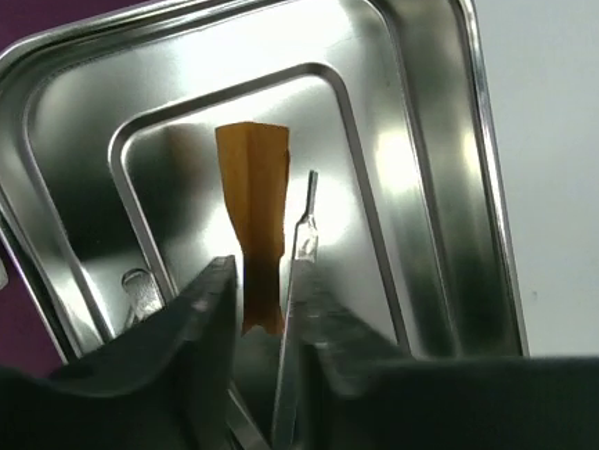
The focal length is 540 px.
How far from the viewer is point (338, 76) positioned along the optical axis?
209 millimetres

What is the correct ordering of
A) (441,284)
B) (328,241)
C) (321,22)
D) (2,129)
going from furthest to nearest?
1. (441,284)
2. (328,241)
3. (321,22)
4. (2,129)

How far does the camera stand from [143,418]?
6.6cm

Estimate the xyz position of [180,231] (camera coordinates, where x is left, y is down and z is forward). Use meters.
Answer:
(0.045, 0.003, 0.204)

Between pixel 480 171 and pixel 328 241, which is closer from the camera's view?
pixel 480 171

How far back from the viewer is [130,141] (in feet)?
0.624

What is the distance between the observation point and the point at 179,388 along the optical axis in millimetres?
87

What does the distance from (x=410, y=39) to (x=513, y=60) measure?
0.206 ft

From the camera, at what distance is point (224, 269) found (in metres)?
0.139

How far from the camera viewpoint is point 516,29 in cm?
23.5

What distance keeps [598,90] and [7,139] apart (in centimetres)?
25.2

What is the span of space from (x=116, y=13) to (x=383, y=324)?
0.170 m

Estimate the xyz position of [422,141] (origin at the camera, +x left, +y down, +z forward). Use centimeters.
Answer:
(-5.0, -3.4, 22.3)

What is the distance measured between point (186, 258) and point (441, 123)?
111 mm

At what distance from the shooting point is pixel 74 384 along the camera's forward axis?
0.066 meters

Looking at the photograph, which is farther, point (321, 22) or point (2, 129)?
point (321, 22)

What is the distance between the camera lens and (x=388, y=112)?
0.720ft

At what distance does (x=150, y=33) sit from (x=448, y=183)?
5.01 inches

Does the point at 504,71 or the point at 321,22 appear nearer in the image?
the point at 321,22

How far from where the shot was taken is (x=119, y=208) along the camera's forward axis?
0.194 metres

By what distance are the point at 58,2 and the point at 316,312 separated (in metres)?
0.143

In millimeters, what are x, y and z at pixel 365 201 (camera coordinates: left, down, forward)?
(-28, -10, 227)

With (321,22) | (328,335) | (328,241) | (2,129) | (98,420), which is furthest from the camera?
(328,241)
